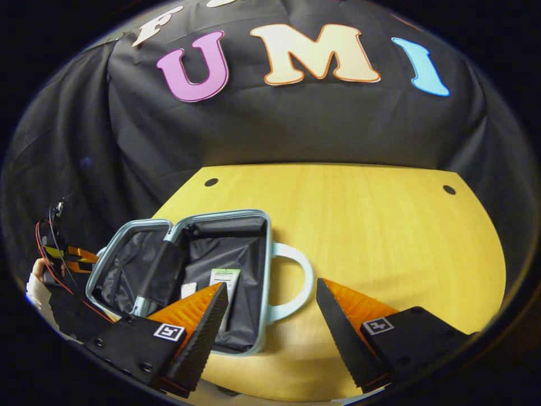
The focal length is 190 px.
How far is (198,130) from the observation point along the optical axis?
60.4 centimetres

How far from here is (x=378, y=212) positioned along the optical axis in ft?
1.33

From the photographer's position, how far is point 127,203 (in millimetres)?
845

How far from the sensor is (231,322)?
0.799 ft

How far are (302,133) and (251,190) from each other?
0.900 ft

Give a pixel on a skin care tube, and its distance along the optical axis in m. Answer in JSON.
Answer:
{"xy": [230, 276], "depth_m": 0.320}

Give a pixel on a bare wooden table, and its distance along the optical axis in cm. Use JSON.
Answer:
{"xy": [386, 237], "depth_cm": 34.1}

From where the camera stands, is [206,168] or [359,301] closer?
[359,301]

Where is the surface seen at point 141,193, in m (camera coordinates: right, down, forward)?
(-0.739, -0.068, 0.851)

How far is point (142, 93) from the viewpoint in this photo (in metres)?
0.47

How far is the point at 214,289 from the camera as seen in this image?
0.13m

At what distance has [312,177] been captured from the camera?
1.884 feet

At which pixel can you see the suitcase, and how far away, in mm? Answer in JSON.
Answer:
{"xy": [190, 264], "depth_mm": 349}

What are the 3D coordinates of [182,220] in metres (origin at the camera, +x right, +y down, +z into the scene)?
(-0.197, 0.042, 0.370)

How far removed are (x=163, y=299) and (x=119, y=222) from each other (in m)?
0.92

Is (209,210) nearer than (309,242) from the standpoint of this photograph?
No

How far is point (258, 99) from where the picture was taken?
0.49 metres

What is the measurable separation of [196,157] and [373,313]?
781 millimetres

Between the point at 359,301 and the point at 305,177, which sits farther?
the point at 305,177

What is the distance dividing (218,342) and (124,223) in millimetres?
1046
